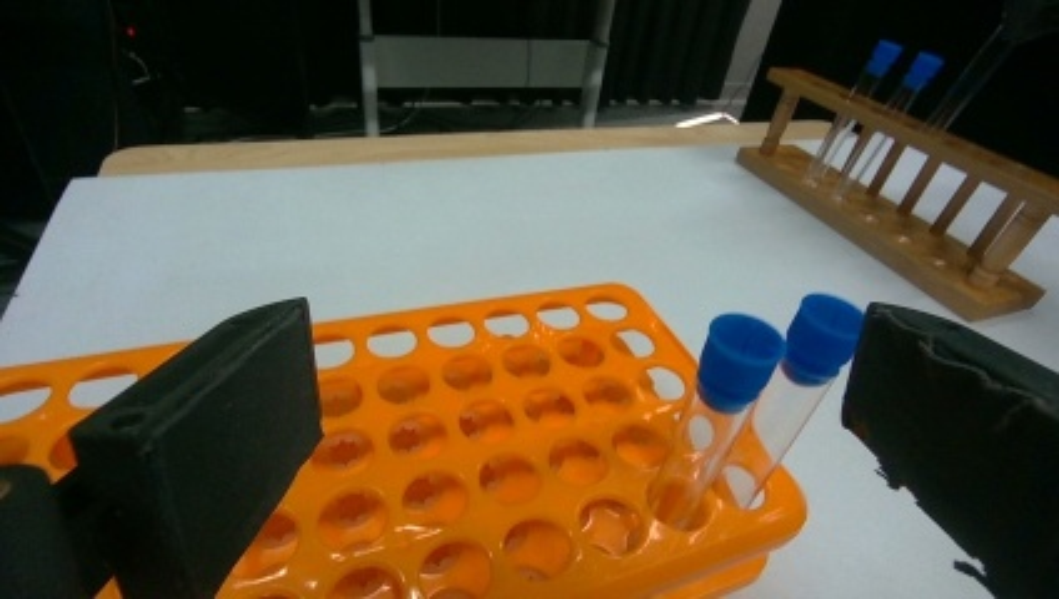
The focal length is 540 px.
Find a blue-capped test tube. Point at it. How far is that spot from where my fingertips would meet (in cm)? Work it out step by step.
Where the fingertips would meet: pixel (575, 336), depth ≈ 11.4 cm
Blue-capped test tube: pixel (745, 343), depth ≈ 12.1 cm
Ahead = object depth − fingertip depth = 12.1 − 11.4 = 0.7 cm
Right of the fingertips ≈ 3.8 cm
Down from the fingertips ≈ 0.2 cm
Total distance = √(ahead² + right² + down²) = √(0.7² + 3.8² + 0.2²) = 3.9 cm
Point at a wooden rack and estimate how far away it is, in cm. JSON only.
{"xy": [957, 270], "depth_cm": 36.7}
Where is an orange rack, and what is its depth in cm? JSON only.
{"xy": [500, 400], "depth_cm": 18.3}
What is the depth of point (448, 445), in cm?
16.7
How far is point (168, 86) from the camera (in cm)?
162.6
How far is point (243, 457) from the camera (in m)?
0.068
